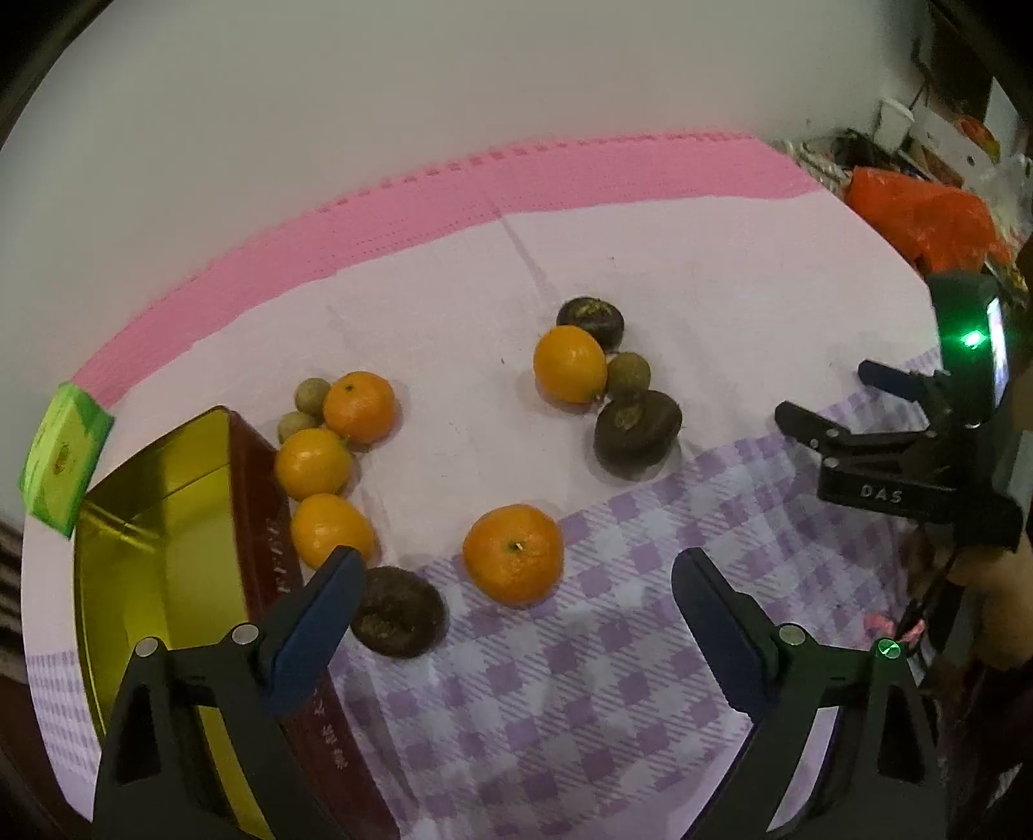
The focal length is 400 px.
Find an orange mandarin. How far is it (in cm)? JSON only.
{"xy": [514, 554], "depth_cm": 16.0}
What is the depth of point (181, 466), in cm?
19.4
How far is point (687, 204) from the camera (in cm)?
33.3
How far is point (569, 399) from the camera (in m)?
0.213
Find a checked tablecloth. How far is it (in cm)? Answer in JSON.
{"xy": [582, 698], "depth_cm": 15.1}
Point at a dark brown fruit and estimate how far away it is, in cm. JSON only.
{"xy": [399, 611], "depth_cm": 15.4}
